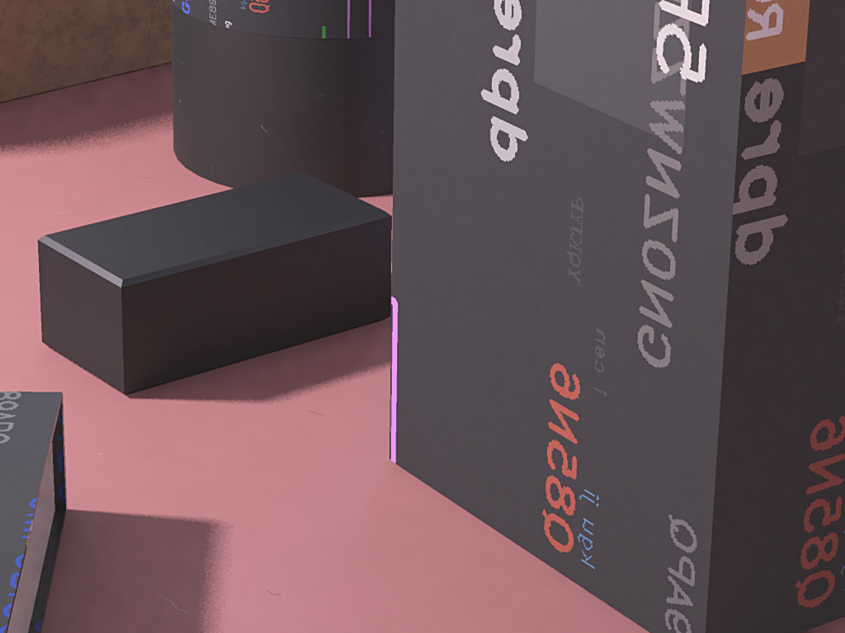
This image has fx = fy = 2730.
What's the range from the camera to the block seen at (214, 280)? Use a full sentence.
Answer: Measured from the camera, the block seen at (214, 280) is 55.0 cm away.
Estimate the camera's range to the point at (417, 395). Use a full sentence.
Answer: From where the picture was taken, the point at (417, 395) is about 50.6 cm away.
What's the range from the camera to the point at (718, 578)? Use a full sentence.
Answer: The point at (718, 578) has a depth from the camera of 44.5 cm.
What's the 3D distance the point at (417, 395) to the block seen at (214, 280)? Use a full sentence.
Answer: A straight line from the point at (417, 395) to the block seen at (214, 280) would be 6.4 cm long.
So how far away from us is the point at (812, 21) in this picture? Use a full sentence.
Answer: Seen from the camera, the point at (812, 21) lies at a depth of 41.5 cm.
